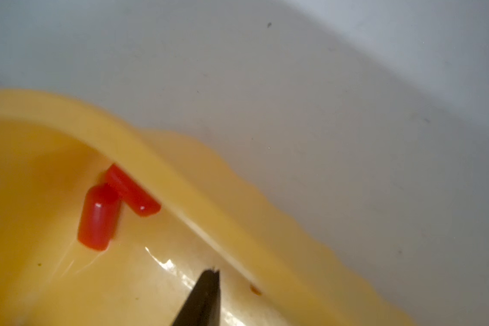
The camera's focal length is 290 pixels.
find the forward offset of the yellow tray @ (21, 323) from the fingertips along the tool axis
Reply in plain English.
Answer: Roughly 1.2 cm.
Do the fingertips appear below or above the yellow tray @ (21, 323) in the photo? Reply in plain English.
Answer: In the photo, the fingertips are above the yellow tray @ (21, 323).
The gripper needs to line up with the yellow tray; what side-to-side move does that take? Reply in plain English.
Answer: 10.1 cm to the left or so.
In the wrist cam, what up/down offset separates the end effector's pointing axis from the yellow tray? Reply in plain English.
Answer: I'd say 4.0 cm down.
